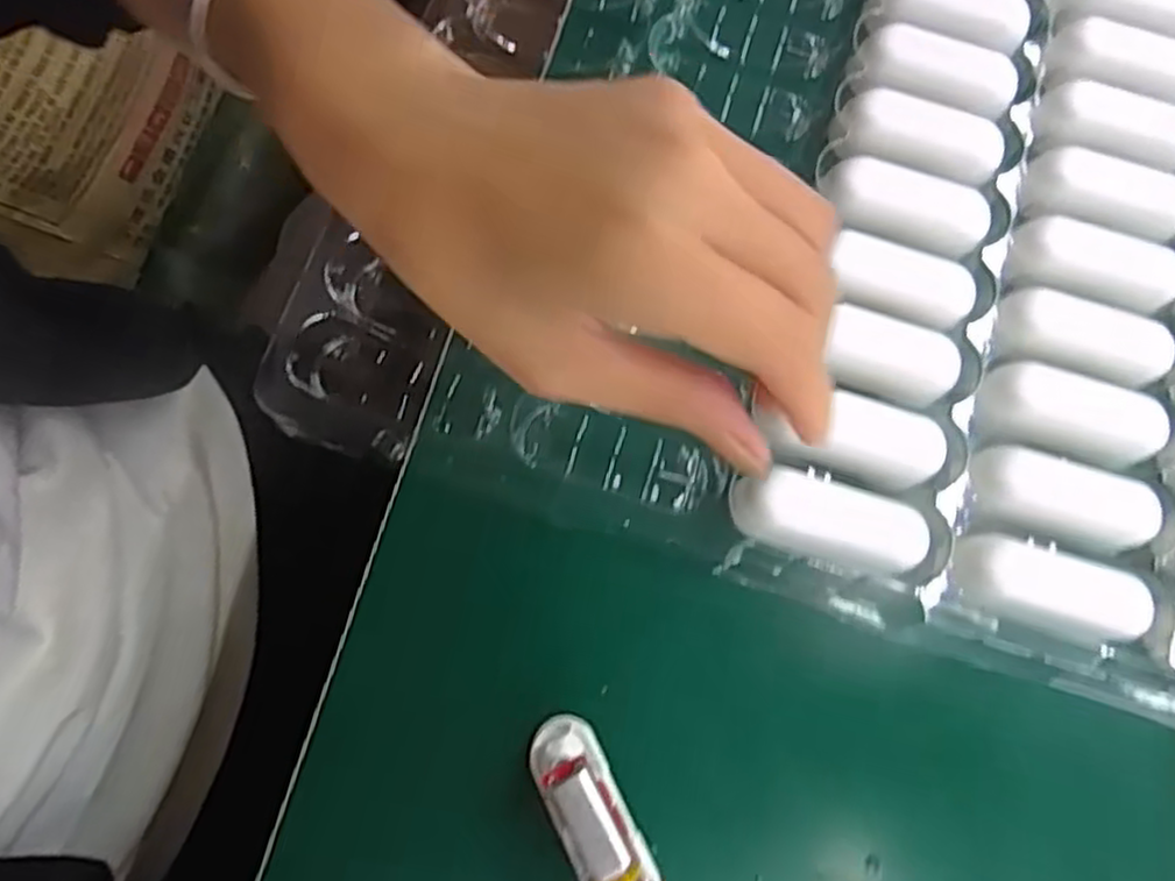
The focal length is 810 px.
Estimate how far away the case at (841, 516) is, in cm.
27.2
